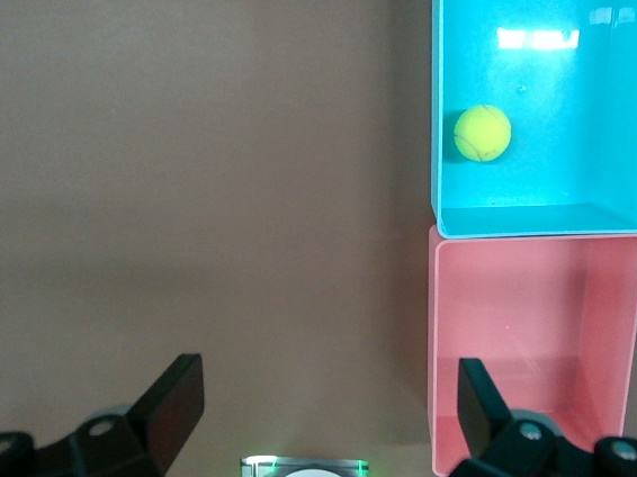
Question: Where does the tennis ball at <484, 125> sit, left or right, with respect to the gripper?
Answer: right

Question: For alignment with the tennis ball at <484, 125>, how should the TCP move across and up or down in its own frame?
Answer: right by 0.151m / up by 0.115m

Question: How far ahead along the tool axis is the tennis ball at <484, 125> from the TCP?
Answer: roughly 0.341m

